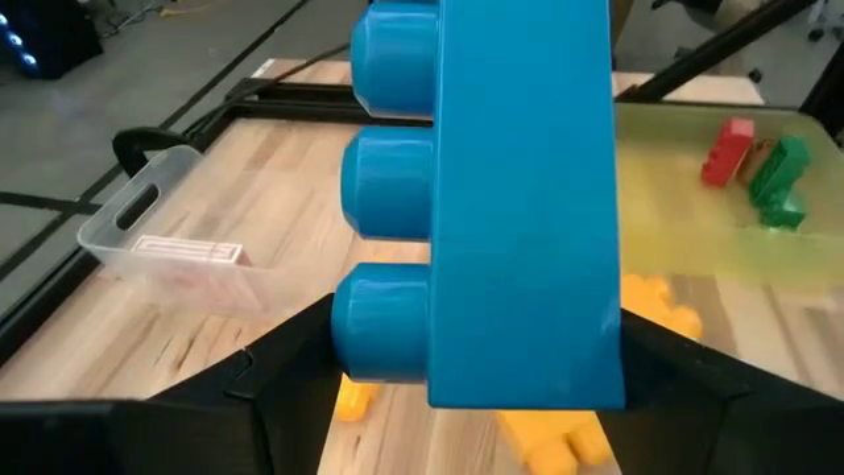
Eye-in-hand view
Input: Quick check: width of the green block located at x=786, y=164? (in millimeters) A rough figure will do. Spell it out.
Output: Thirty millimetres.
Input: How far does the green block located at x=786, y=164 lie from the point of view of this shot? (in millimeters) A rough figure will do. Spell it out.
Output: Three hundred ninety-two millimetres.
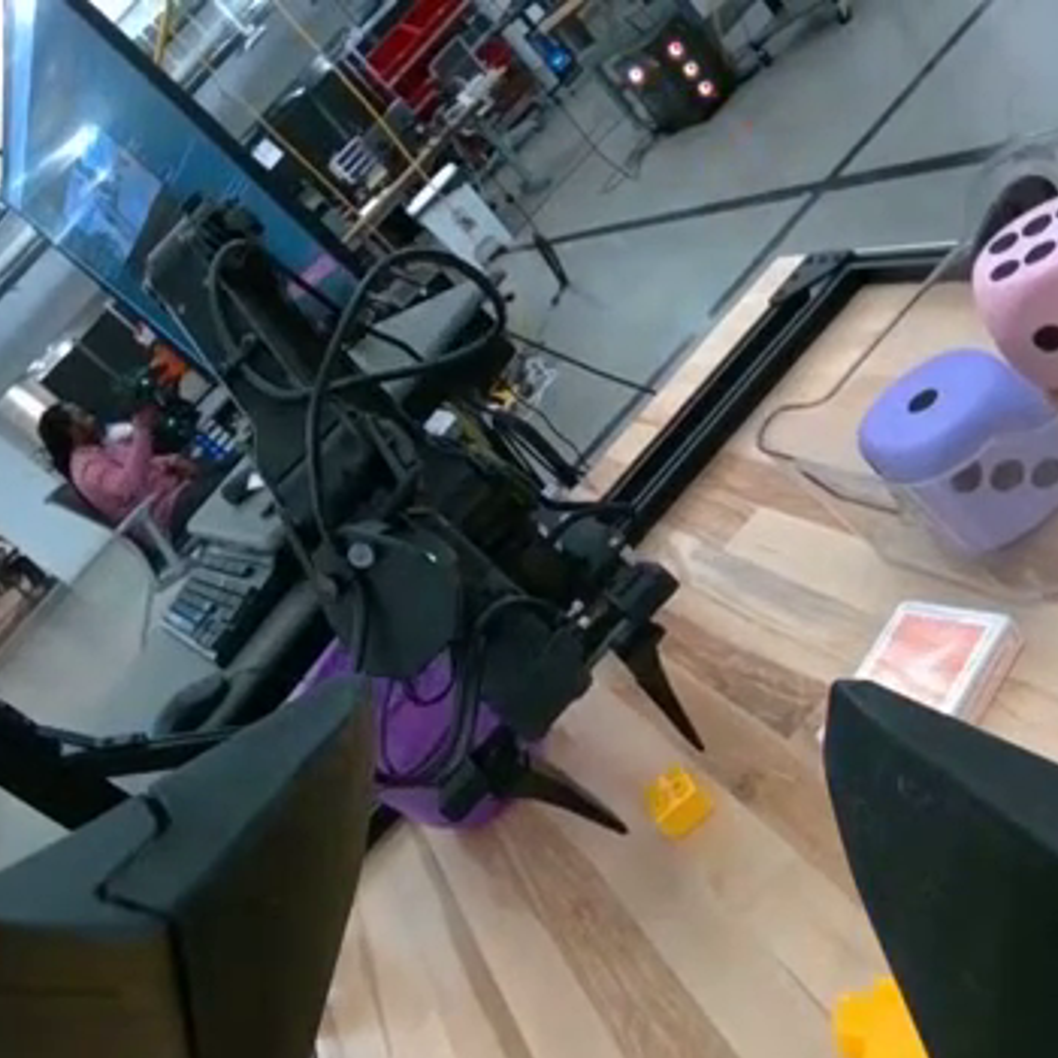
Input: Quick check: width of the purple dotted die located at x=965, y=433? (in millimeters) A rough figure will do. Spell it out.
Output: One hundred four millimetres.
Input: How far does the purple dotted die located at x=965, y=433 lie from the point of view of this shot? (in millimeters) A rough figure will do. Spell it out.
Output: Four hundred eighty-seven millimetres.
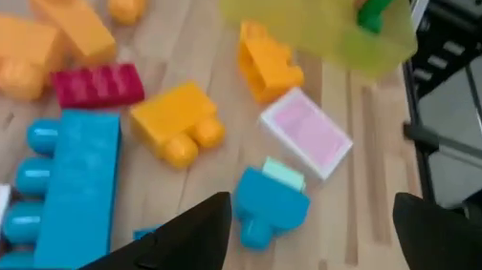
Input: Quick check: width of the red block located at x=106, y=86? (in millimeters) A rough figure will do. Spell it out.
Output: Thirty-five millimetres.
Input: How far does the green block located at x=276, y=170 lie from the point of view of this shot? (in millimeters) A rough figure will do. Spell it out.
Output: Two hundred seventy-six millimetres.
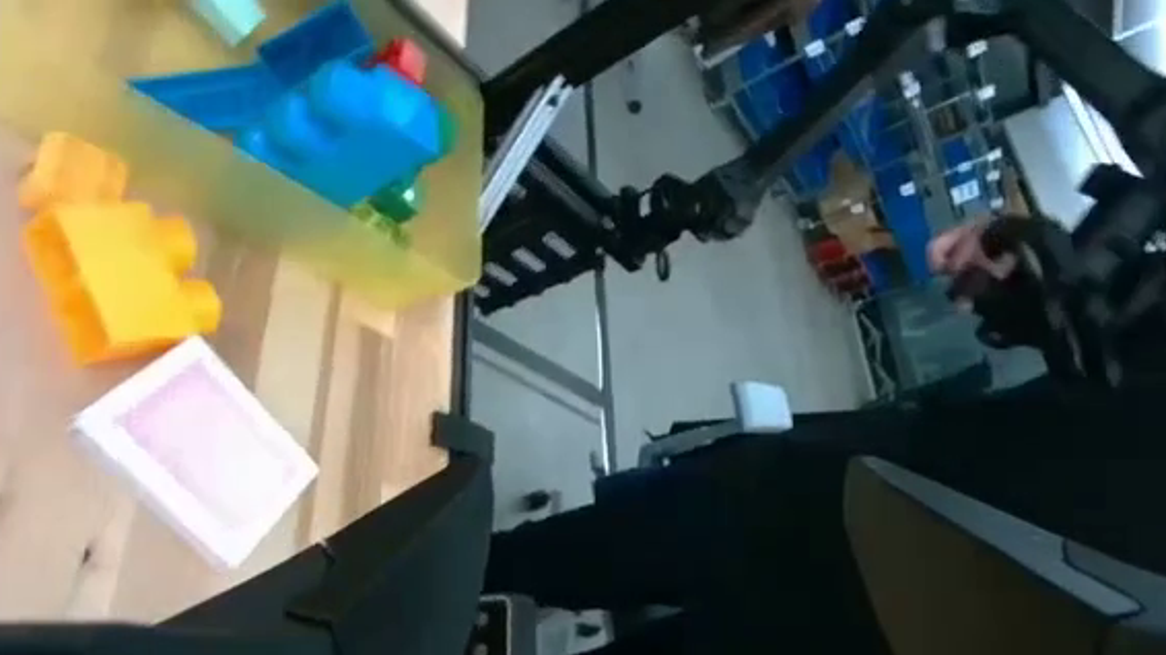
Input: Quick check: width of the card located at x=180, y=427? (in millimeters) A rough figure will do. Spell it out.
Output: Ninety-one millimetres.
Input: How far does the card located at x=180, y=427 lie from the point of view of this shot? (in millimeters) A rough figure will do. Spell it out.
Output: Two hundred ninety-nine millimetres.
